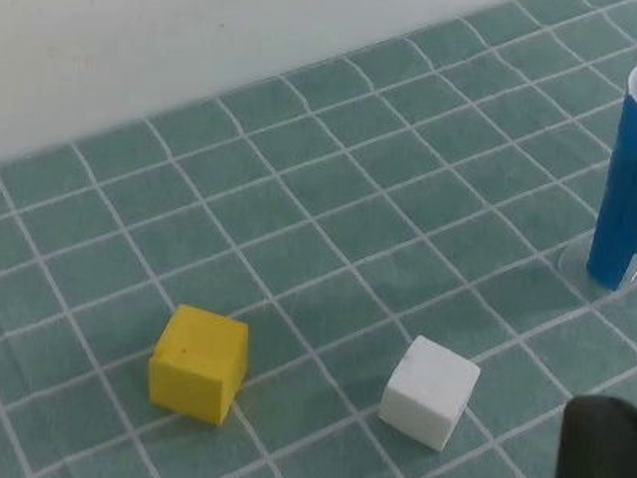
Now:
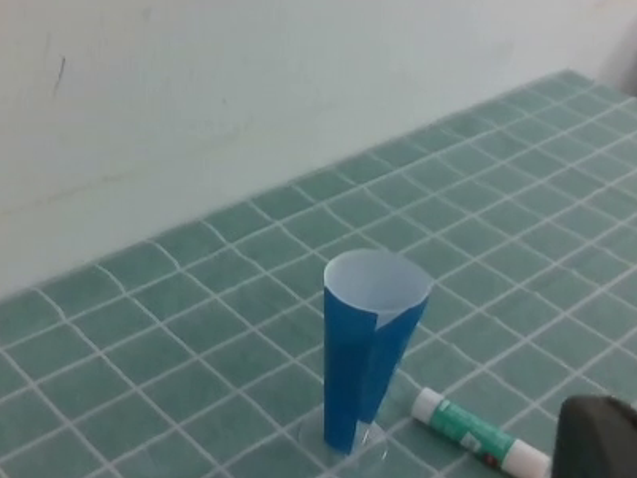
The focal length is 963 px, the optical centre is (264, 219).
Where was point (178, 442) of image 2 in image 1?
[424, 252]
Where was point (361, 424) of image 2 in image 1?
[636, 258]
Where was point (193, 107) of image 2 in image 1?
out of view
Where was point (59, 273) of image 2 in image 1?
[306, 63]
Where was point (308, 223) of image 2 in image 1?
[583, 31]
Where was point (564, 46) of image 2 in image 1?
out of view
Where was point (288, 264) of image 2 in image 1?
[556, 76]
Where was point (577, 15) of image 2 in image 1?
out of view
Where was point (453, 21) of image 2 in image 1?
out of view
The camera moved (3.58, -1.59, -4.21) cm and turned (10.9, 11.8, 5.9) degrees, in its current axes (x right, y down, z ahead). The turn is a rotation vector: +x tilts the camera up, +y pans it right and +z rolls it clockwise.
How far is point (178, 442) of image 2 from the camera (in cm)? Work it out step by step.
Same point in image 1: (424, 252)
Lens distortion: small
With the camera's turn undone = (424, 252) rotated by (-10.9, -11.8, -5.9) degrees = (237, 431)
Shift in x = 237 − 178 = 59 px
Pixels from centre = 237 − 264 = -27 px
Depth = (focal length × move right − pixels from centre × move ahead) / shift = (963 × 3.58 − (-27) × (-4.21)) / 59 = (3447.54 − 113.67) / 59 = 3333.87 / 59 = 56.5 cm
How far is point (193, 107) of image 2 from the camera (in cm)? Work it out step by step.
Same point in image 1: out of view, so can't triangulate
Depth by eye ≈ 71.3 cm
